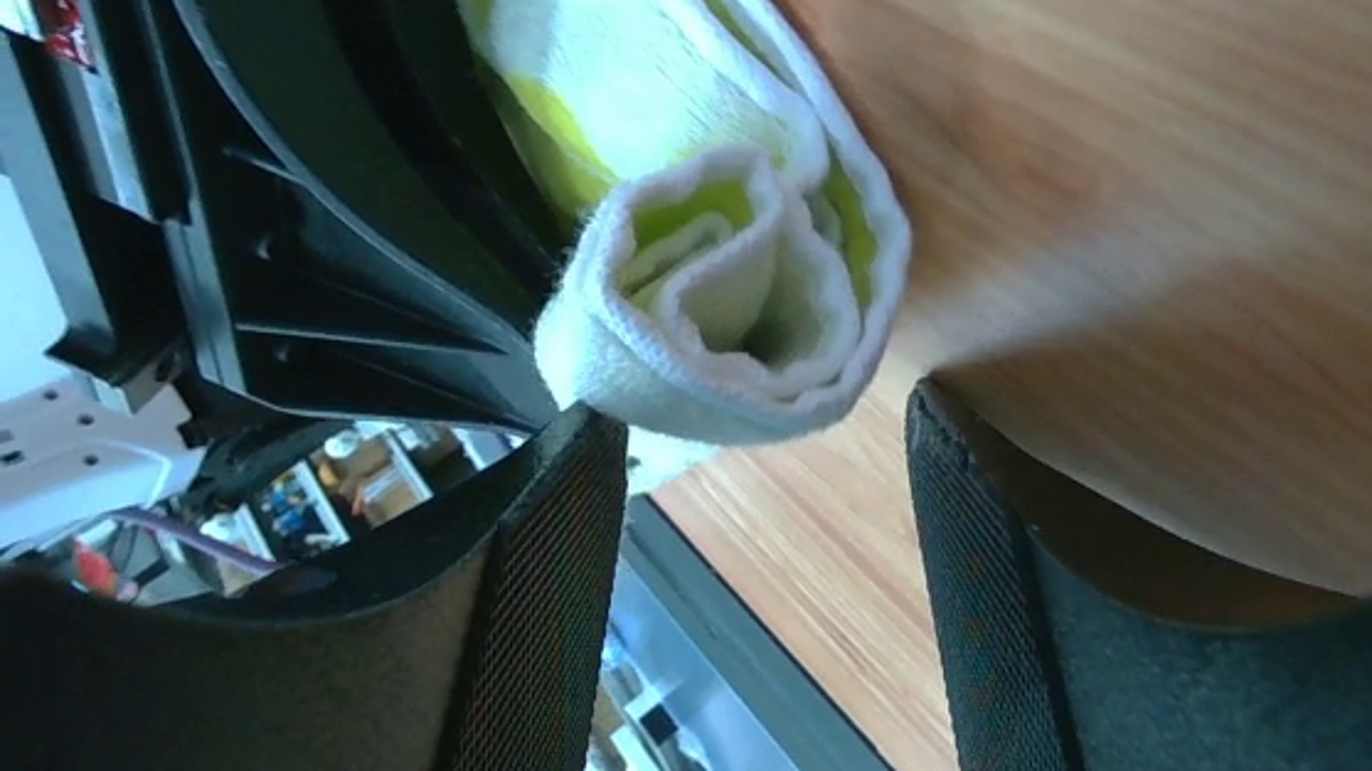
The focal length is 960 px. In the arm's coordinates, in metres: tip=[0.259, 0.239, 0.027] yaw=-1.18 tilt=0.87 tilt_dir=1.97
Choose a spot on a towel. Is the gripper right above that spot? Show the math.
Towel: at (725, 301)
Where the gripper would land: (853, 350)
Error right in the image ≈ 0.001 m
Error up in the image ≈ 0.035 m
Image right, in the arm's axes = (cos(yaw), sin(yaw)) = (cos(-1.18), sin(-1.18)) = (0.381, -0.925)
Image up, in the arm's axes = (-sin(yaw), cos(yaw)) = (0.925, 0.381)
Move = error right * image right + error up * image up = 0.001 * (0.381, -0.925) + 0.035 * (0.925, 0.381) = (0.033, 0.012) m
Goal = tip + move = (0.259, 0.239) + (0.033, 0.012) = (0.292, 0.251) m
Length of the move = sqrt(0.033^2 + 0.012^2) = 0.035 m
Lined up (within 0.02 m)? 0.035 >= 0.02, so no
